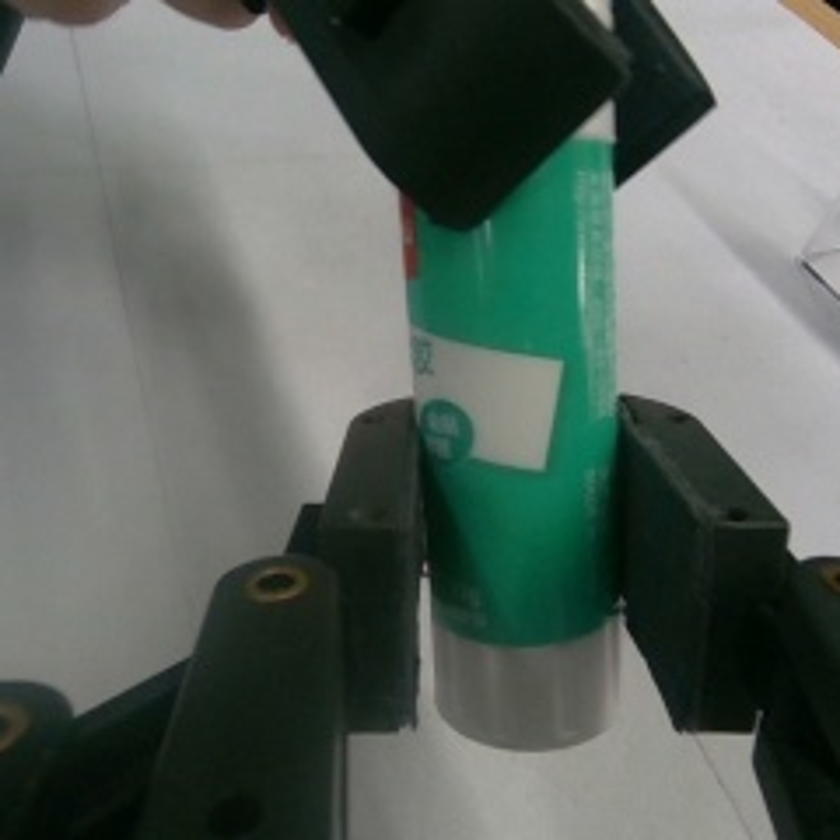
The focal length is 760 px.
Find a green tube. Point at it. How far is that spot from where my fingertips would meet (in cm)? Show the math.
Where the fingertips would meet: at (510, 463), depth ≈ 11.2 cm
Green tube: at (509, 281), depth ≈ 8.0 cm
Ahead = object depth - fingertip depth = 8.0 - 11.2 = -3.2 cm
Right of the fingertips ≈ -0.3 cm
Down from the fingertips ≈ -2.1 cm
Distance = sqrt(ahead^2 + right^2 + down^2) = sqrt((-3.2)^2 + (-0.3)^2 + (-2.1)^2) = 3.8 cm
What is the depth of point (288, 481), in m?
0.18
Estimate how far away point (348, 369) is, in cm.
20.7
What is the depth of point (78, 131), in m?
0.25
